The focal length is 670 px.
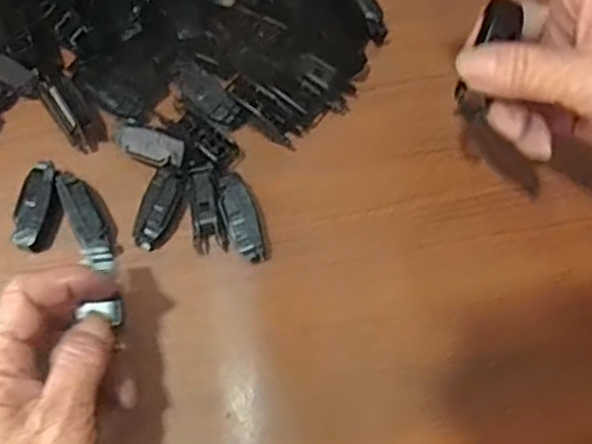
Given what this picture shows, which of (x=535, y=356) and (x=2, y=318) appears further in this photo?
(x=535, y=356)

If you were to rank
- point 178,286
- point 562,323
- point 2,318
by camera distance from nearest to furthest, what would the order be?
point 2,318 → point 178,286 → point 562,323

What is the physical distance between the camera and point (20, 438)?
0.786 feet

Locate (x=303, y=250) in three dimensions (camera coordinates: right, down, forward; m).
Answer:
(0.003, 0.016, 0.378)

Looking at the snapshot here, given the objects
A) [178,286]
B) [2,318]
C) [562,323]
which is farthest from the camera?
[562,323]

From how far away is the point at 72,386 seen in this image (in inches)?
10.01

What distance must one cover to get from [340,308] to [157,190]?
11.9 centimetres

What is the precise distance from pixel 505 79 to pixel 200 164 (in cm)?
15.7

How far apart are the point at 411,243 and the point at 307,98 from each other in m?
0.10

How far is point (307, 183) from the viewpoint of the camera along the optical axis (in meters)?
0.39

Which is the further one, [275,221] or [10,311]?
[275,221]

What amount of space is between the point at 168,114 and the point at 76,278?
13.9 centimetres

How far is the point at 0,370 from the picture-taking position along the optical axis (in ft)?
0.83

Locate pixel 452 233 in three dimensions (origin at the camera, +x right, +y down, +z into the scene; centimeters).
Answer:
(8.9, 0.8, 40.3)

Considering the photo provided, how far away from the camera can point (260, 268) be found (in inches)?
14.47

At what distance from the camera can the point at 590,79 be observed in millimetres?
301

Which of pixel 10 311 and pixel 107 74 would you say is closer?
pixel 10 311

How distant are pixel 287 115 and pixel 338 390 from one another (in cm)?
15.6

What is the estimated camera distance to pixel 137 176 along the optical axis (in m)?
0.38

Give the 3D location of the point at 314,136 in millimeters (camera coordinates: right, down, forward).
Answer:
(9, -49, 403)

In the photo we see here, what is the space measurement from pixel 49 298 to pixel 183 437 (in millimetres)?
112

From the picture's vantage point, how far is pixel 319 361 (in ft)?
1.19

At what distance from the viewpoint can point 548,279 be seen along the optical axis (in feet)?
1.32
